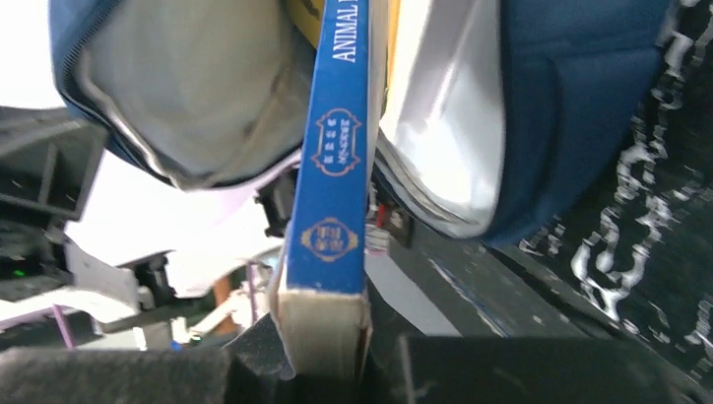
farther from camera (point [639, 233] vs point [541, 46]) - Point [639, 233].
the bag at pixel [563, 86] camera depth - 210 mm.
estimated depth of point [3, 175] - 251 mm.
